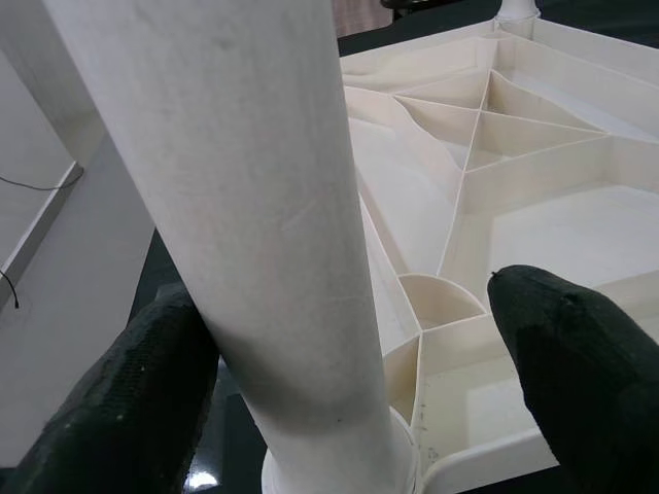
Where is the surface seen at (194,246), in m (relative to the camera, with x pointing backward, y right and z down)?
(-0.062, -0.021, -0.001)

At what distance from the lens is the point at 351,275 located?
0.070 meters

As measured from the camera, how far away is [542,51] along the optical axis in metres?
0.407

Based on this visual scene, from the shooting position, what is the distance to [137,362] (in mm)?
65

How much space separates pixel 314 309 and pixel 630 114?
0.349m

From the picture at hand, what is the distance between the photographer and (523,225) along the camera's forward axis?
0.827 ft

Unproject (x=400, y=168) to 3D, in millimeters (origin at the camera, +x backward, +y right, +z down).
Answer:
(-334, 52, -67)

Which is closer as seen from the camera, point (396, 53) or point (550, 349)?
point (550, 349)

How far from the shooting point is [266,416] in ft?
0.290

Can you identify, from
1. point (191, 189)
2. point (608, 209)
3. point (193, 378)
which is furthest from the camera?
point (608, 209)

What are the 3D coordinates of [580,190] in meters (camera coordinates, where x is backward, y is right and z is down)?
(-0.265, 0.156, -0.039)

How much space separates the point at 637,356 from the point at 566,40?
0.453 meters

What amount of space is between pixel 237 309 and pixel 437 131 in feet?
1.032

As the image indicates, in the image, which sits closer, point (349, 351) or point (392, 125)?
point (349, 351)

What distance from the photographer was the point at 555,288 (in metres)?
0.080

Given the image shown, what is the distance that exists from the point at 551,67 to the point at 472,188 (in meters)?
0.220

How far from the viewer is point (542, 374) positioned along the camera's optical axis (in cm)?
7.8

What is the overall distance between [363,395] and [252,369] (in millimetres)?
24

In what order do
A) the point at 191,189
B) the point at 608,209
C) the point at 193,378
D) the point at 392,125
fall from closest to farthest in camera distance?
the point at 191,189 < the point at 193,378 < the point at 608,209 < the point at 392,125

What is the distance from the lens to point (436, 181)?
304mm

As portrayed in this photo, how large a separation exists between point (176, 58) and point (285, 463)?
0.089 meters

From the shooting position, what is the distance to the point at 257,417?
3.63 inches

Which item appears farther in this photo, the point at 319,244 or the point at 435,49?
the point at 435,49
